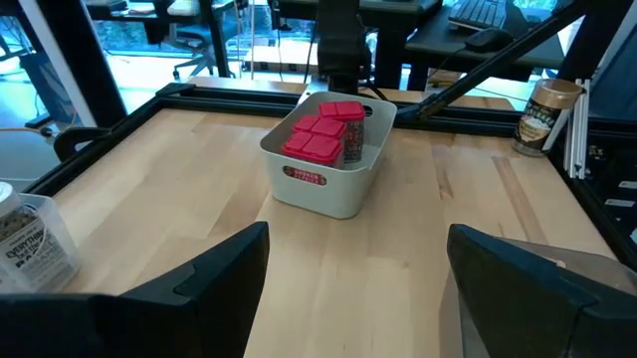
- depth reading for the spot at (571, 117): 490 mm
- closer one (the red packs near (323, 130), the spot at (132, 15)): the red packs near (323, 130)
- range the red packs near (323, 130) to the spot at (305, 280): 182 mm
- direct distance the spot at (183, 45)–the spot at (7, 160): 1604 mm
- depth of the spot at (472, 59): 757 mm
